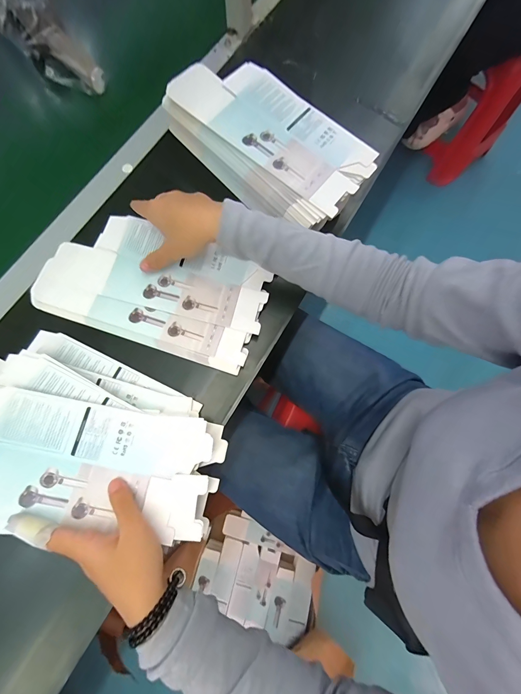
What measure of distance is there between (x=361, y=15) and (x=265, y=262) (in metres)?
0.988

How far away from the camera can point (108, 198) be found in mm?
424

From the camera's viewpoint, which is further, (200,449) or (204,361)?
(204,361)

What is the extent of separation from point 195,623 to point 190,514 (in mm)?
83

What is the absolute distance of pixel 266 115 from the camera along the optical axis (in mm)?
384

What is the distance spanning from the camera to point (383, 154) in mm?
502

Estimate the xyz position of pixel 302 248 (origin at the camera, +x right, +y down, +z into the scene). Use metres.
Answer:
(0.044, -0.104, 0.313)

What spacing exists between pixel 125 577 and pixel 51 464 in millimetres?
129

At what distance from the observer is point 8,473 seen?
0.947 ft

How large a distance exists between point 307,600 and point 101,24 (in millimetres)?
2225

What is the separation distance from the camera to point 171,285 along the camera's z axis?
0.375 m

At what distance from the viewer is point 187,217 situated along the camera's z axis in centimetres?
30.0

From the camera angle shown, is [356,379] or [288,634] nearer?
[356,379]

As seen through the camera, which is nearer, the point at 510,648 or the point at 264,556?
the point at 510,648

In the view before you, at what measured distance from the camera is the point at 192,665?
0.776 feet

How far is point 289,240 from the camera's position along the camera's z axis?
308 mm

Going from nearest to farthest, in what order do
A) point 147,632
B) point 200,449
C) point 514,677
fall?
1. point 514,677
2. point 147,632
3. point 200,449

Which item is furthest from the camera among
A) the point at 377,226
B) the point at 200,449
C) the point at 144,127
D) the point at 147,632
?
the point at 377,226

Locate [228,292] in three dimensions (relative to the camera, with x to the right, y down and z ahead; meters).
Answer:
(-0.040, -0.070, 0.379)

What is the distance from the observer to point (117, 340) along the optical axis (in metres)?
0.370

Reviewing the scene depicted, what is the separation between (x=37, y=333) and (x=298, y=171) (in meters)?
0.372

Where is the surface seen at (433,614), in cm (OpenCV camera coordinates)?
(12.1, 18.7, 20.8)

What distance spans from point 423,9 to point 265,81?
2.235 ft
